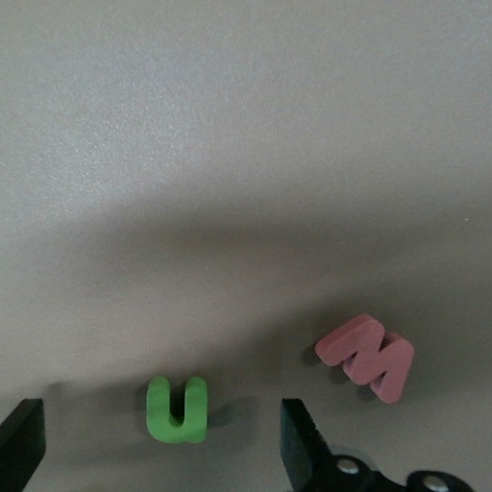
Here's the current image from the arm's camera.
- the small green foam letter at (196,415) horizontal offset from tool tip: Right: 0.5 inches
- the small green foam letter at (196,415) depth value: 6.1 inches
